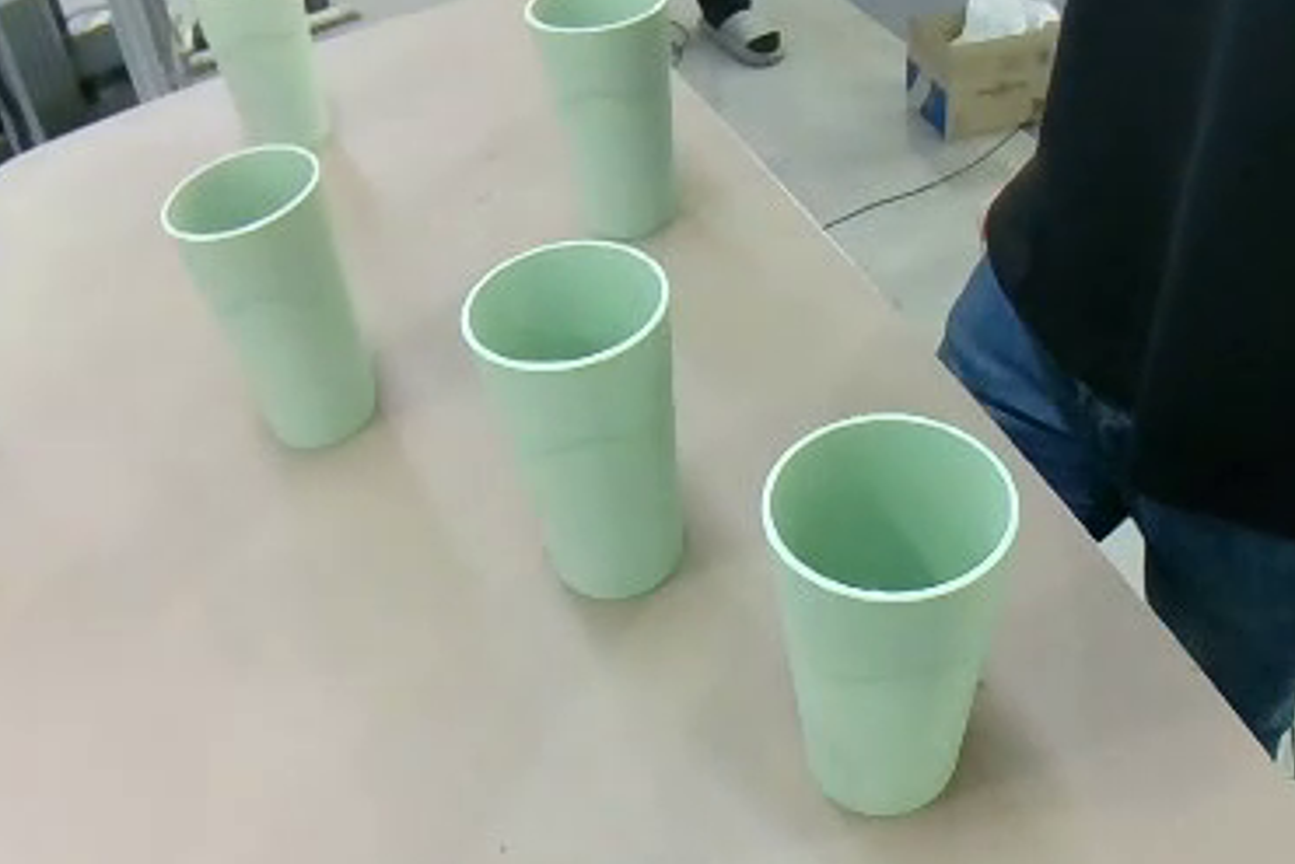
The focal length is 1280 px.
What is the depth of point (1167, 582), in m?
0.747
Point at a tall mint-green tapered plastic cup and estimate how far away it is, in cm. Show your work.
Pixel: (894, 515)
Edges: (890, 414), (890, 813)
Apparent size = 813 - 414 = 399 px
Real size ≈ 15.8 cm
Depth = focal length · real size / apparent size = 1280 · 15.8 / 399 = 50.7 cm
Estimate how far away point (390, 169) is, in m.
0.986
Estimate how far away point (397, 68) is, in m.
1.120
